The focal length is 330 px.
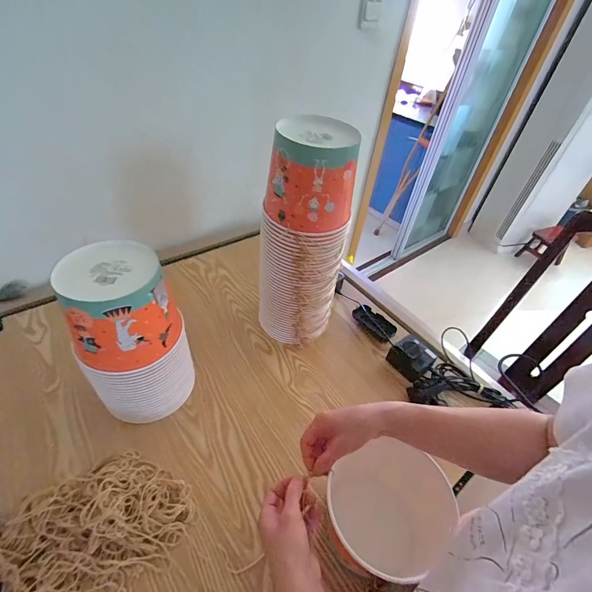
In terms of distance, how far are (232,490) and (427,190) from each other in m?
2.121

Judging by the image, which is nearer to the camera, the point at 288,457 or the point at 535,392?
the point at 288,457

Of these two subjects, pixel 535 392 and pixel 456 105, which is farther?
pixel 456 105

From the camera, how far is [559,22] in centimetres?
168.6

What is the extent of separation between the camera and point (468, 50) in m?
1.626

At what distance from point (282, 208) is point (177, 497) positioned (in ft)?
1.548

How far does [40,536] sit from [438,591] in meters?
0.485

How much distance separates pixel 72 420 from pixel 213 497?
0.957ft

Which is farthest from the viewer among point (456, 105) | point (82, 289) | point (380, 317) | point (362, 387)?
point (456, 105)

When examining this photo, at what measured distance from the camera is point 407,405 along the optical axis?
0.427 meters

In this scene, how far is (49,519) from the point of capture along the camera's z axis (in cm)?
43.7

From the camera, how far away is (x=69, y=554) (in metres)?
0.420

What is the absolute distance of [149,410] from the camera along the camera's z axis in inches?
22.93

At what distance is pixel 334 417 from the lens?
44.1 cm

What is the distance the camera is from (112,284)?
0.431 meters

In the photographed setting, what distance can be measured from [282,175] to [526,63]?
1.994m

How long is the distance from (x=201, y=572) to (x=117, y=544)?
11.8 cm

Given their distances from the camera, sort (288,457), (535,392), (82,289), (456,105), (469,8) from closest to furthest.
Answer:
(82,289) → (288,457) → (535,392) → (456,105) → (469,8)

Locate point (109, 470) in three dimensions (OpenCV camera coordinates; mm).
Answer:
(-280, 262, 489)

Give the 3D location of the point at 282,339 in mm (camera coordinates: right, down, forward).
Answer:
(-30, 97, 728)

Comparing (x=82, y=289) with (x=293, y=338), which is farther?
(x=293, y=338)

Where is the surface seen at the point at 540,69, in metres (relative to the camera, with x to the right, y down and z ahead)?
(1.331, -1.236, 1.780)

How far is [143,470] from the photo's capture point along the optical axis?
51.5 centimetres
